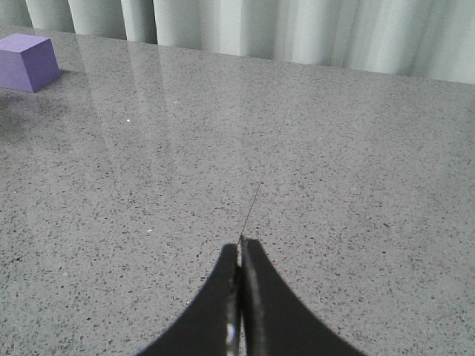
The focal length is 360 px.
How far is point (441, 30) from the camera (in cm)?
59.4
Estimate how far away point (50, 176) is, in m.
0.38
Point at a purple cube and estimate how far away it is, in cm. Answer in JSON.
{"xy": [28, 64], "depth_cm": 50.4}
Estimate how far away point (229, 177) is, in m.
0.39
